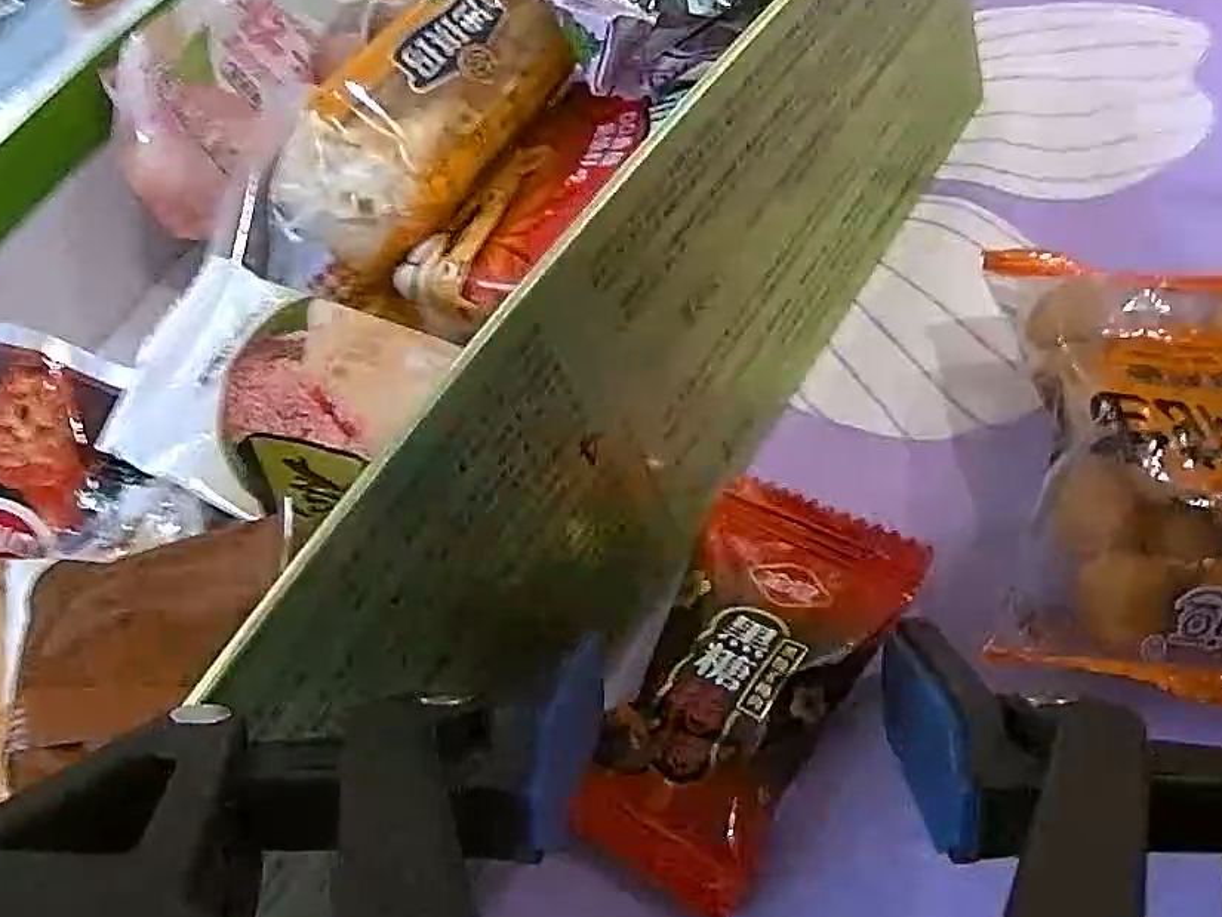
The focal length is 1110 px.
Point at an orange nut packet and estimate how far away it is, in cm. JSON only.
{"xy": [1216, 545], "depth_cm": 14.4}
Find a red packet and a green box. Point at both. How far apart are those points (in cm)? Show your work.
Red packet: pixel (788, 599), depth ≈ 16.5 cm
Green box: pixel (550, 485), depth ≈ 15.2 cm
Difference in the image plane ≈ 3.8 cm
Depth difference = 16.5 - 15.2 = 1.3 cm
Distance = sqrt(difference in the image plane^2 + depth difference^2) = sqrt(3.8^2 + 1.3^2) = 4.0 cm
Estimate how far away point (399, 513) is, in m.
0.13
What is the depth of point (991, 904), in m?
0.14
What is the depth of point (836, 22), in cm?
18.5
